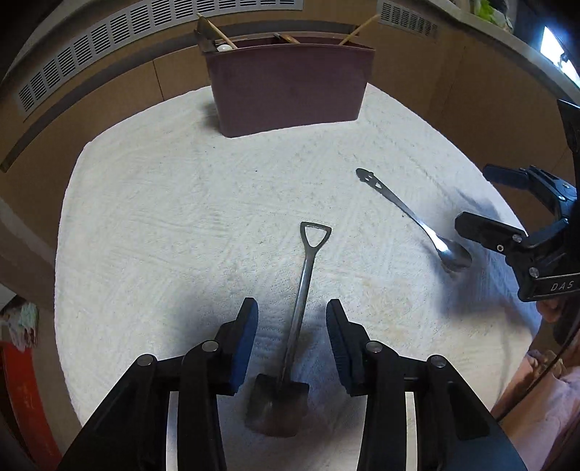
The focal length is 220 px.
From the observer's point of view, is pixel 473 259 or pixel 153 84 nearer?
pixel 473 259

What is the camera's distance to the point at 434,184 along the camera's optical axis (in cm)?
20.0

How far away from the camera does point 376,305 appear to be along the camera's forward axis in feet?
0.457

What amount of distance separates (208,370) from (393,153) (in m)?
0.262

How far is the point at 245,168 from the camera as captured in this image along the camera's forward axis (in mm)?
199

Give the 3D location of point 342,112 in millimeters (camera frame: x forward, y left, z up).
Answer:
(238, -65, 165)

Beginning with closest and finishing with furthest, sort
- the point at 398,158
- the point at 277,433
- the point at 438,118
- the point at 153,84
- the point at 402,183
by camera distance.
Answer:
the point at 277,433 < the point at 402,183 < the point at 398,158 < the point at 153,84 < the point at 438,118

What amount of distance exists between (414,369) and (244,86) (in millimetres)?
249

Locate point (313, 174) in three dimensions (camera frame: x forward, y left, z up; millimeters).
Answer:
(197, -21, 65)

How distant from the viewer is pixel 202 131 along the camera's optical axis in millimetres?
234

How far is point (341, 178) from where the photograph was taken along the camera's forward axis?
0.641 feet

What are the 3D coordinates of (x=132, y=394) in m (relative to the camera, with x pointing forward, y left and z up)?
(0.048, 0.053, -0.050)

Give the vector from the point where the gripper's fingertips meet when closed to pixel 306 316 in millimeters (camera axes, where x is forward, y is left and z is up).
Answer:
(5, -10, -10)

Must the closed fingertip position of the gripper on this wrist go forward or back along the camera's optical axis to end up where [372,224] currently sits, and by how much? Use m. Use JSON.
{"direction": "forward", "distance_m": 0.041}

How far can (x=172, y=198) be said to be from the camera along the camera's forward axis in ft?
0.592

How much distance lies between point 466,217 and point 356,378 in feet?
0.399

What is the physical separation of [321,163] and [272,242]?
0.098m

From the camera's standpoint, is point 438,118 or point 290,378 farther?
point 438,118

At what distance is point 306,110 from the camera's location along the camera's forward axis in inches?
8.78

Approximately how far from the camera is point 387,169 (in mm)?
206

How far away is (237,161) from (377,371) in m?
0.206

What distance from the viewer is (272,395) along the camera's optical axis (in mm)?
110

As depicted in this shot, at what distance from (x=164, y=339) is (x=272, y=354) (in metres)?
0.074

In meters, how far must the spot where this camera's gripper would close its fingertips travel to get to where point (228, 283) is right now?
0.045

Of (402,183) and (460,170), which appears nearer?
(402,183)

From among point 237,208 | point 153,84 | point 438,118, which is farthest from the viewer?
point 438,118

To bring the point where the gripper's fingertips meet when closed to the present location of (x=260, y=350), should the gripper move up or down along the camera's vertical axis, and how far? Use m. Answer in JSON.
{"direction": "down", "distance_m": 0.029}
